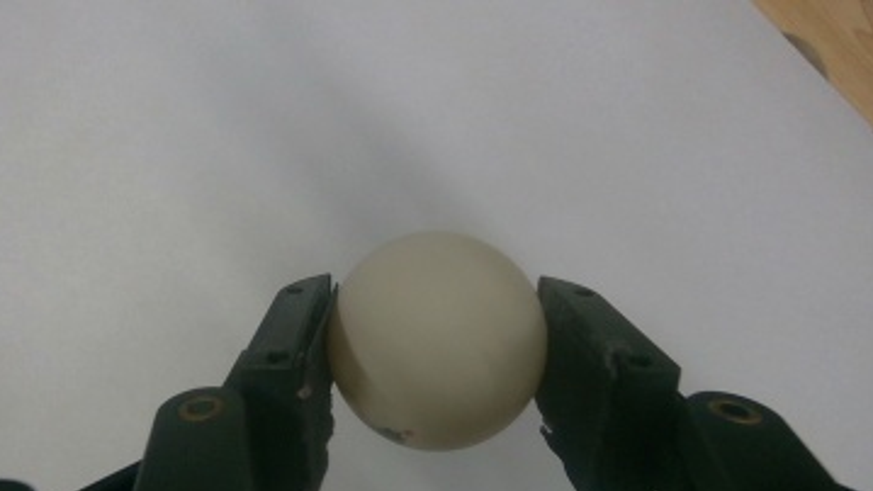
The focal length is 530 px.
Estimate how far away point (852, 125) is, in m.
0.272
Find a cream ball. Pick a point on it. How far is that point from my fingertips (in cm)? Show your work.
Where the fingertips would meet: pixel (422, 322), depth ≈ 11.2 cm
Cream ball: pixel (434, 339), depth ≈ 8.6 cm
Ahead = object depth − fingertip depth = 8.6 − 11.2 = -2.6 cm
Right of the fingertips ≈ 0.0 cm
Down from the fingertips ≈ 0.1 cm
Straight-line distance = √(ahead² + right² + down²) = √((-2.6)² + 0.0² + 0.1²) = 2.6 cm
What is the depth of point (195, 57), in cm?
21.9
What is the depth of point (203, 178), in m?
0.211
